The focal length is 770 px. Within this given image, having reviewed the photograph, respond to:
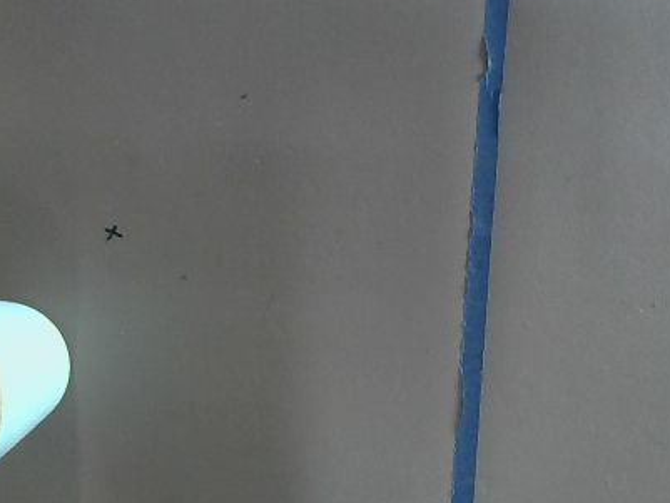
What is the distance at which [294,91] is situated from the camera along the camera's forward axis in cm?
34.8

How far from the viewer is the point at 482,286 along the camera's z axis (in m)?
0.34

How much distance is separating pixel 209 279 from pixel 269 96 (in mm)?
86

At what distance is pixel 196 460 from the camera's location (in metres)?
0.35

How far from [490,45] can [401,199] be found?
7.8cm

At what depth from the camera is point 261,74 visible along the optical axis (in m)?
0.35

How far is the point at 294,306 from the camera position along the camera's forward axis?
0.35m

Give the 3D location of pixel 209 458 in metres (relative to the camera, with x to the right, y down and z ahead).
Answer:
(-0.057, 0.095, 0.352)

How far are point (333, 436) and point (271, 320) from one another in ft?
0.20

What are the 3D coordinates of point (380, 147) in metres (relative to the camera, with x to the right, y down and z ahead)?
(0.020, -0.046, 0.346)

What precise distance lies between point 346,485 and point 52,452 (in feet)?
0.45

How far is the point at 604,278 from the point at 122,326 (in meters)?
0.22

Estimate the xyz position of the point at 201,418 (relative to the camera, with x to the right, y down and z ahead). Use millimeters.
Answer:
(-61, 77, 352)

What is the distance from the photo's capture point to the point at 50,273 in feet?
1.17

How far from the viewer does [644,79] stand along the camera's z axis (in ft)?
1.11

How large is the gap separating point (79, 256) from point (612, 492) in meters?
0.26

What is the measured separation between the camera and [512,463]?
1.131 ft

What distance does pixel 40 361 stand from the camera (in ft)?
1.06
